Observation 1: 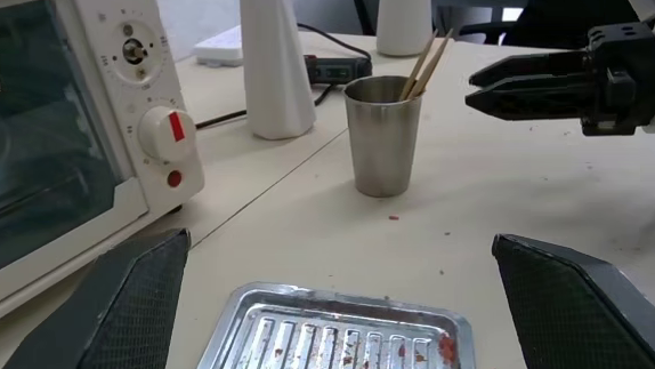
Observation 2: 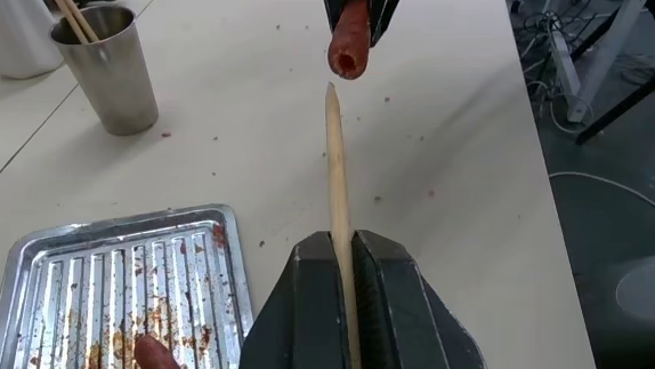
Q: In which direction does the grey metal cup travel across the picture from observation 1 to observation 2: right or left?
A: Left.
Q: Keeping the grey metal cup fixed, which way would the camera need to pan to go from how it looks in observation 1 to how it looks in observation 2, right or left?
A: Right.
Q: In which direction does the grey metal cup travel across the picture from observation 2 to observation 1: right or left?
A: Right.
